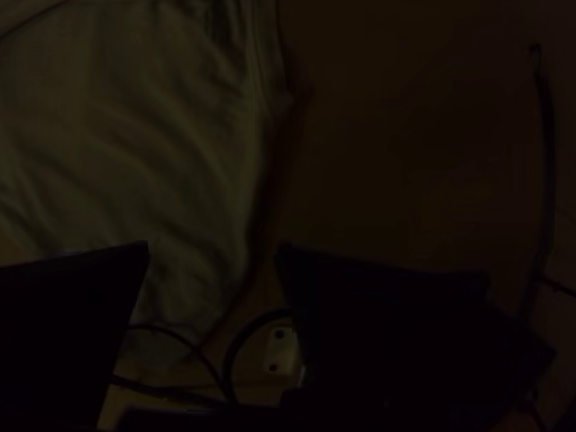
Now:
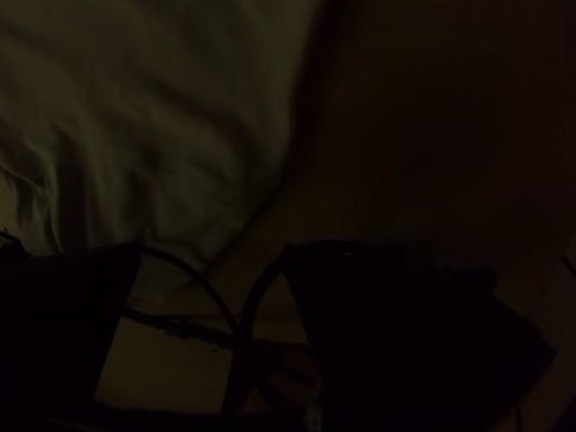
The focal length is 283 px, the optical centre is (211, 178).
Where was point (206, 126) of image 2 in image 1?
[195, 250]
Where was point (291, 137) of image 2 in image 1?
[248, 255]
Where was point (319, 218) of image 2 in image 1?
[274, 306]
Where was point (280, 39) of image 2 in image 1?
[237, 195]
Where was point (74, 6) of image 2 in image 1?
[106, 162]
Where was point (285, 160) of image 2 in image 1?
[246, 269]
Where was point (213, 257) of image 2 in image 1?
[203, 337]
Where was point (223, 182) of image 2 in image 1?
[207, 285]
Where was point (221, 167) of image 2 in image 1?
[206, 276]
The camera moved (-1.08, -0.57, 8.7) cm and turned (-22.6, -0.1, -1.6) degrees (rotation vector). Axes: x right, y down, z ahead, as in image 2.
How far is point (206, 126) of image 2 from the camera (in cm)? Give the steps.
Same point in image 1: (195, 250)
Lens distortion: small
Without the rotation = (195, 250) rotated by (22.6, 0.1, 1.6) degrees = (195, 136)
Parallax in x = 195 - 206 = -11 px
Pixels from centre = 195 - 211 = -16 px
Depth = (focal length × move right - pixels from centre × move ahead) / parallax = (283 × (-1.08) - (-16) × 8.7) / (-11) = (-305.64 - (-139.2)) / (-11) = -166.44 / (-11) = 15.1 cm
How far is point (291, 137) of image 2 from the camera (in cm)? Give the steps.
Same point in image 1: (248, 255)
Lens distortion: small
Without the rotation = (248, 255) rotated by (22.6, 0.1, 1.6) degrees = (247, 142)
Parallax in x = 247 - 291 = -44 px
Pixels from centre = 247 - 211 = 36 px
Depth = (focal length × move right - pixels from centre × move ahead) / parallax = (283 × (-1.08) - 36 × 8.7) / (-44) = (-305.64 - 313.2) / (-44) = -618.84 / (-44) = 14.1 cm
